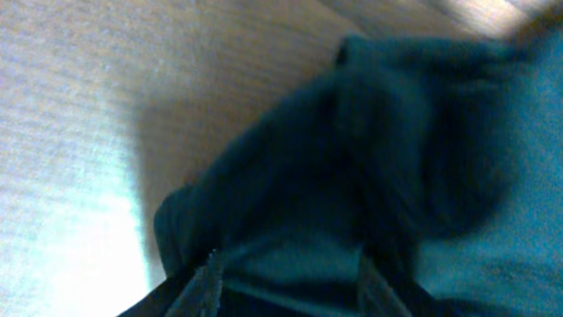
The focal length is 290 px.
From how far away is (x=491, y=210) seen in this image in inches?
4.38

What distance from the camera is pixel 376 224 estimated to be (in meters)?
0.104

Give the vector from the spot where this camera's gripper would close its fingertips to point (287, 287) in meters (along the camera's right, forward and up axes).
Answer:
(0.002, 0.010, -0.013)

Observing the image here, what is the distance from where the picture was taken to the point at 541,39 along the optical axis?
0.110 meters

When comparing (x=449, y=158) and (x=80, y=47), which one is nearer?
(x=80, y=47)

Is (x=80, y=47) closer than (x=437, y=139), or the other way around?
(x=80, y=47)

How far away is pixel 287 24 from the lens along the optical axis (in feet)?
0.304

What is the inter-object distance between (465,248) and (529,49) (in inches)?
3.16

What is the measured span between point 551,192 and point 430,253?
63mm

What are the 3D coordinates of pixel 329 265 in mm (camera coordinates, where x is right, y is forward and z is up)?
(17, 105, -39)

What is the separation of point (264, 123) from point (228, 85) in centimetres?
1.7

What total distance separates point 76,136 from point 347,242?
0.317 feet

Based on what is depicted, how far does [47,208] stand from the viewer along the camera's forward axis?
90 mm

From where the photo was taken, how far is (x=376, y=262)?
78 millimetres

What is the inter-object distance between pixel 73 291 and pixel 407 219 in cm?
11.9

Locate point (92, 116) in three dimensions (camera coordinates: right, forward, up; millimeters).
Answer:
(-59, 87, 13)

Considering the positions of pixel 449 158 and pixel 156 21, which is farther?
pixel 449 158

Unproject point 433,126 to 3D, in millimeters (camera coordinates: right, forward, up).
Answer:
(55, 104, 12)

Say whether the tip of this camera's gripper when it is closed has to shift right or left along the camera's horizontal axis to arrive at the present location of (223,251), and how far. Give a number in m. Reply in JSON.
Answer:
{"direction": "left", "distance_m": 0.020}

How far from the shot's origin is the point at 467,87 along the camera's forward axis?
104 millimetres

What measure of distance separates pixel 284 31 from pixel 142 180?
6.7 cm

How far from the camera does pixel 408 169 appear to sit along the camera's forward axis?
0.104 metres

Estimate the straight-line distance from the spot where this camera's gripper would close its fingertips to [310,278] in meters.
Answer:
0.018

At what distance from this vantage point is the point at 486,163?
0.107m

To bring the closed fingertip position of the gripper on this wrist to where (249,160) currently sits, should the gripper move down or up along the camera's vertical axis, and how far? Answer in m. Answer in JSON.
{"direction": "up", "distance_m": 0.033}
